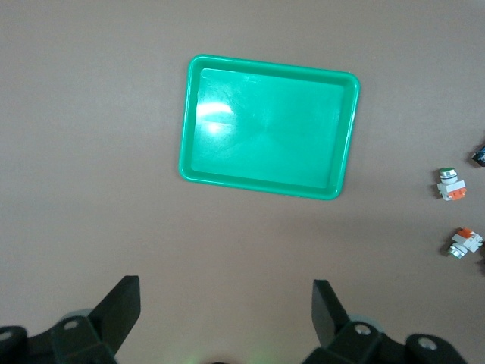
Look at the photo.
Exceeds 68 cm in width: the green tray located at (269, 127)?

no

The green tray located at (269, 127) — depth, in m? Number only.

0.607

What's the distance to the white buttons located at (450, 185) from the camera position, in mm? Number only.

585

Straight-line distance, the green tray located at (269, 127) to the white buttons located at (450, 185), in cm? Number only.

38.2

